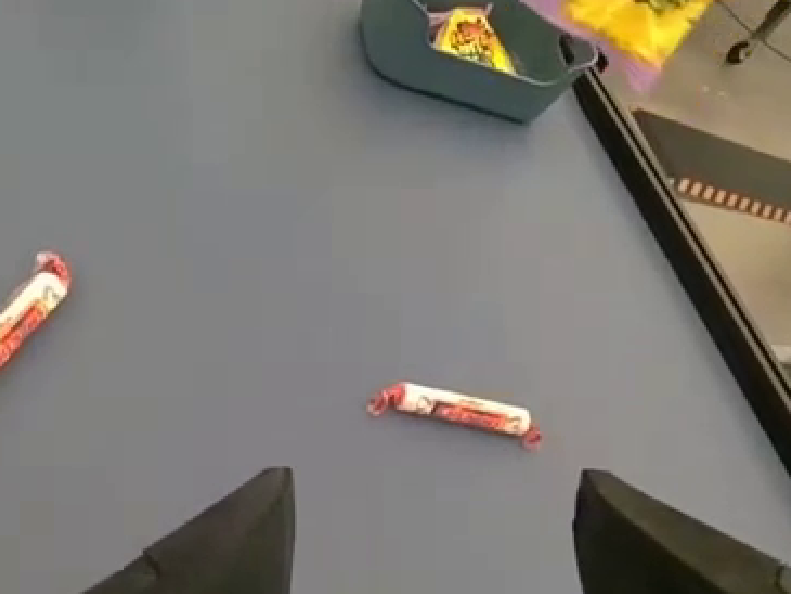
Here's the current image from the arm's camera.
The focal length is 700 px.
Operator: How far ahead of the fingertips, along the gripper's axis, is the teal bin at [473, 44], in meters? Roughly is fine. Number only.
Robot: 0.43
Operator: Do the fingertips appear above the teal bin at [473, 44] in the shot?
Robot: no
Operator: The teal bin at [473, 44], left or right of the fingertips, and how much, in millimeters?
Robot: right by 59
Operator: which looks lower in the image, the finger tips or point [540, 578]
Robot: point [540, 578]
